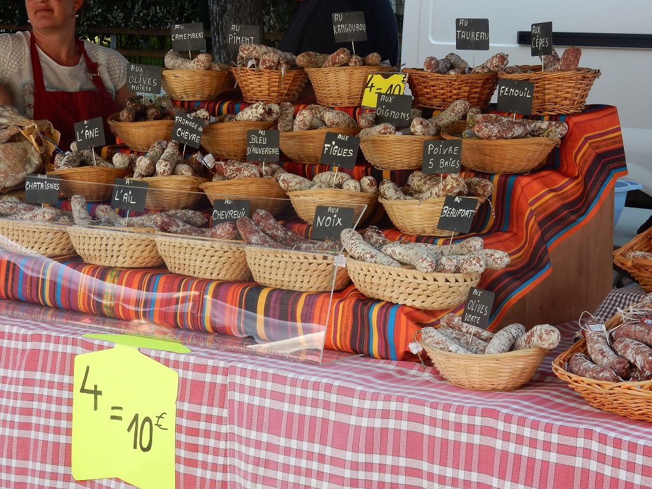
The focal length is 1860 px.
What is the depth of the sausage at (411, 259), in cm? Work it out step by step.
Opposite edges: (385, 244), (435, 267)
Physical size ≈ 10.9 cm
Apparent size = √((435 - 385)² + (267 - 244)²) = 55 px
Distance from the camera = focal length · physical size / apparent size = 1860 · 10.9 / 55 = 368.6 cm
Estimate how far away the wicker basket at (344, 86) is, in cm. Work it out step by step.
Opposite edges: (304, 71), (396, 69)
Physical size ≈ 22.0 cm
Apparent size = √((396 - 304)² + (71 - 69)²) = 92 px
Distance from the camera = focal length · physical size / apparent size = 1860 · 22.0 / 92 = 444.8 cm
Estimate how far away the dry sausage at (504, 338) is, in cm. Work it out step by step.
Opposite edges: (517, 323), (490, 354)
Physical size ≈ 7.9 cm
Apparent size = √((517 - 490)² + (354 - 323)²) = 41 px
Distance from the camera = focal length · physical size / apparent size = 1860 · 7.9 / 41 = 358.4 cm
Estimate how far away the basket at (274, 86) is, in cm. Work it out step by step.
Opposite edges: (232, 74), (307, 77)
Physical size ≈ 18.8 cm
Apparent size = √((307 - 232)² + (77 - 74)²) = 75 px
Distance from the camera = focal length · physical size / apparent size = 1860 · 18.8 / 75 = 466.2 cm
